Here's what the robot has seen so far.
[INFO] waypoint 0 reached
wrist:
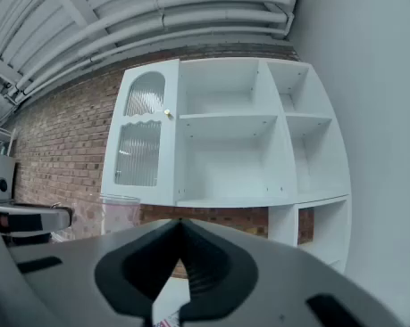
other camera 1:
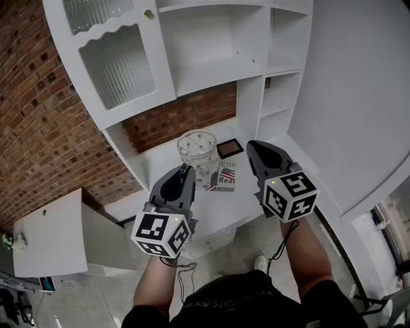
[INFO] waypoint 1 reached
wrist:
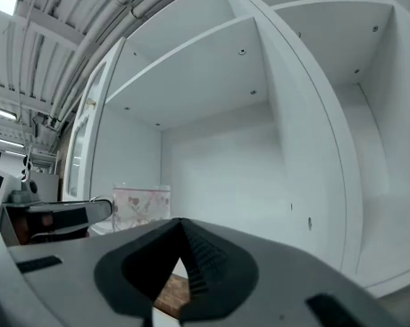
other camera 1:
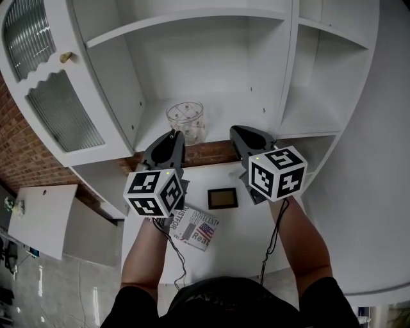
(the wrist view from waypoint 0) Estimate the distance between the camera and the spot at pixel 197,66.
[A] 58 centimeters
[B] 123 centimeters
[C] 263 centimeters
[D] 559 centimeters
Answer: A
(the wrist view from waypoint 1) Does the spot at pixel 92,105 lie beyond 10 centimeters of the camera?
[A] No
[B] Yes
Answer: B
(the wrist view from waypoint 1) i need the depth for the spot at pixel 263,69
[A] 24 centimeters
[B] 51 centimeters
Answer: A
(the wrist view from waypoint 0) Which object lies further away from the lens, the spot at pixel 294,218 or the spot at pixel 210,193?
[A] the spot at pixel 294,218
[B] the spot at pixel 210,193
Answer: B
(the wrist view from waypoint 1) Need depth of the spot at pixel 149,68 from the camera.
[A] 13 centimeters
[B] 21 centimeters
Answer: B
